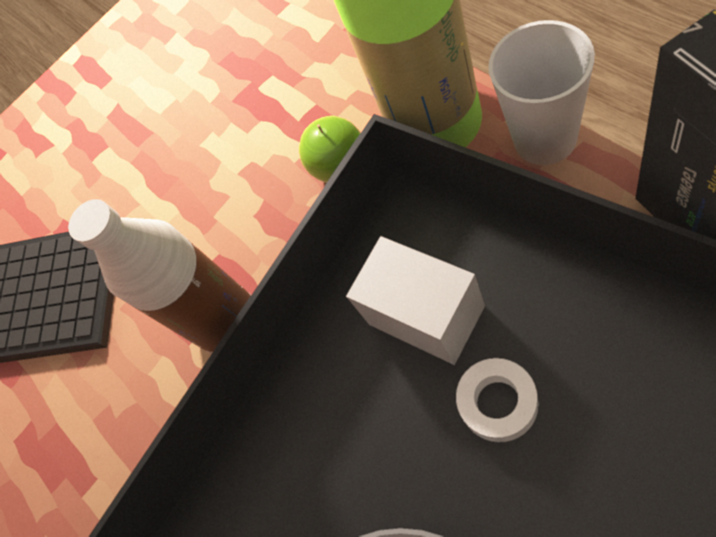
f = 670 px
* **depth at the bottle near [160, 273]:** 46.2 cm
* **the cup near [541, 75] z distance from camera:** 55.7 cm
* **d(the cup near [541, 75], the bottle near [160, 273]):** 34.5 cm
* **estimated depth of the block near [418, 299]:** 48.7 cm
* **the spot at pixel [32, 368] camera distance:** 64.6 cm
